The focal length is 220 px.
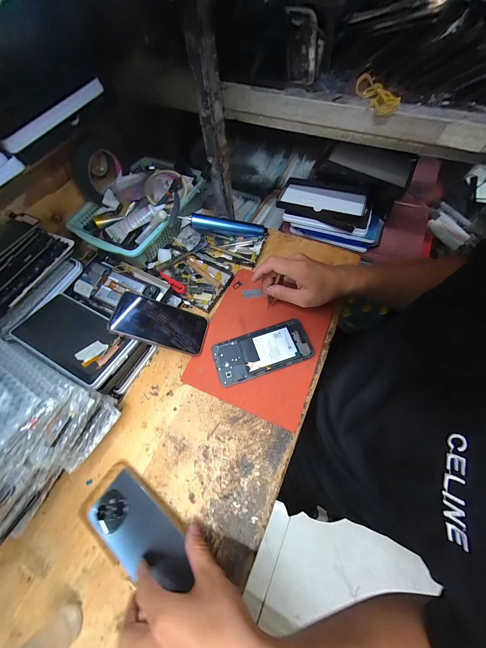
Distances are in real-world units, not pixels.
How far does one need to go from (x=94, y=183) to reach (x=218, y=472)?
0.573 meters

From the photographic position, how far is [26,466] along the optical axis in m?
0.261

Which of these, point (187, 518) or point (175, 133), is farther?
point (175, 133)

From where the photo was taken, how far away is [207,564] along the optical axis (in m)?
0.247

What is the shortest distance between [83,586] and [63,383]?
0.252 meters

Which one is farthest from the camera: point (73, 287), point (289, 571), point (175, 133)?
point (289, 571)

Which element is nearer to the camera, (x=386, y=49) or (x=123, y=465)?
(x=386, y=49)

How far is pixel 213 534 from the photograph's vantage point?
29.5cm

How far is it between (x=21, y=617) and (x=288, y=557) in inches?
32.95

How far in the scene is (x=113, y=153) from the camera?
1.473ft

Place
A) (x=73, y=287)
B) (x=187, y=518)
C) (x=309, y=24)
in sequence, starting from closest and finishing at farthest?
(x=309, y=24)
(x=187, y=518)
(x=73, y=287)

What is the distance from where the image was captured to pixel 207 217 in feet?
1.493

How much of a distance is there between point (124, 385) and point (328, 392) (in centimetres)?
33.3

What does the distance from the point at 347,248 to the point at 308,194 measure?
0.480 feet

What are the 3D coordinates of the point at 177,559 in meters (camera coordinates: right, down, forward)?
(-0.080, 0.288, 0.275)

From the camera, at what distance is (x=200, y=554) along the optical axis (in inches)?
10.09

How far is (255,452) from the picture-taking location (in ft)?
1.090

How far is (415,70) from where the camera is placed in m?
0.259

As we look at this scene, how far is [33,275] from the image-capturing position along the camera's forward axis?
1.201 ft

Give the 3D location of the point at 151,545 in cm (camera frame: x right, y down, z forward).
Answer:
(-11.7, 28.3, 28.7)

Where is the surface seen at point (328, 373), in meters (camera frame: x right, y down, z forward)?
(0.141, 0.081, 0.369)

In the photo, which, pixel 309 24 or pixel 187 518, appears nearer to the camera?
pixel 309 24

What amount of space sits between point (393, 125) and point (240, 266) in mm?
297
